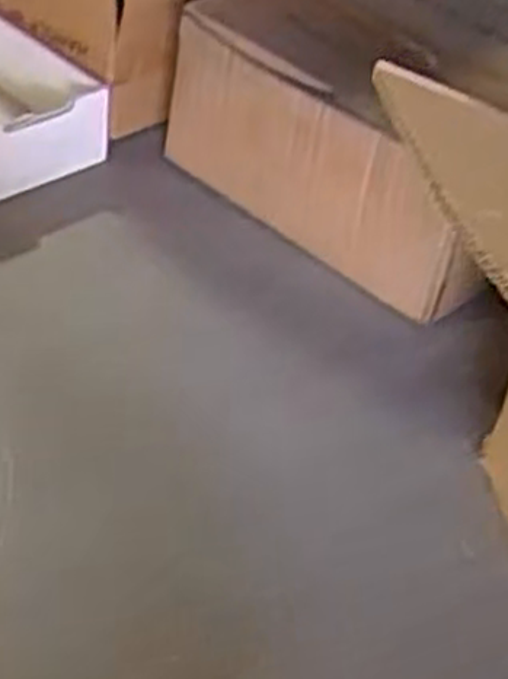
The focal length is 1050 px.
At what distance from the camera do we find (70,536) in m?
0.734

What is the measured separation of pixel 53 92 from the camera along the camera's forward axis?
119.3 centimetres

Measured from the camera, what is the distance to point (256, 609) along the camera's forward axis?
698 millimetres

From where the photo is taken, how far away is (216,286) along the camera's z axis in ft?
3.376

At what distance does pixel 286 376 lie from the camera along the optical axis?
919 mm

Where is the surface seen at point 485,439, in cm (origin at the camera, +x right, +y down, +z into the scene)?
(18.2, 7.9, 83.5)

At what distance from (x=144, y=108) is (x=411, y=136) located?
0.604m

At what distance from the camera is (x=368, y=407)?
2.938ft

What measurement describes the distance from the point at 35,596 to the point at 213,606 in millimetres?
120

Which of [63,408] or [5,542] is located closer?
[5,542]

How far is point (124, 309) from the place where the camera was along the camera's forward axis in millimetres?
961

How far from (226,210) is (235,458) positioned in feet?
1.287

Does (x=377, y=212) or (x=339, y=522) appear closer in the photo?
(x=339, y=522)

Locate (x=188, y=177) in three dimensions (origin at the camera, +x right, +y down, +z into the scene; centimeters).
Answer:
(-7.1, -17.4, 114.3)

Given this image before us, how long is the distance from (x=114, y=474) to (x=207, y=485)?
0.071m

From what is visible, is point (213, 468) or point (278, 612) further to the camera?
point (213, 468)

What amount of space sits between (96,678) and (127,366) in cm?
30.8

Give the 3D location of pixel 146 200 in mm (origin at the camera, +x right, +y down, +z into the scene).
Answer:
(-115, -147, 1126)

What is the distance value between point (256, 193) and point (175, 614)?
51.7 centimetres

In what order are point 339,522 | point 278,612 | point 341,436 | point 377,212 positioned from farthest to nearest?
point 377,212, point 341,436, point 339,522, point 278,612

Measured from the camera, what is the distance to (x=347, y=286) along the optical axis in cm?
104.2

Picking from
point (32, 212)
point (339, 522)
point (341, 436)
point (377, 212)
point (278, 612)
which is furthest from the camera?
point (32, 212)

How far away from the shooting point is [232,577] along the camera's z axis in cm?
71.6
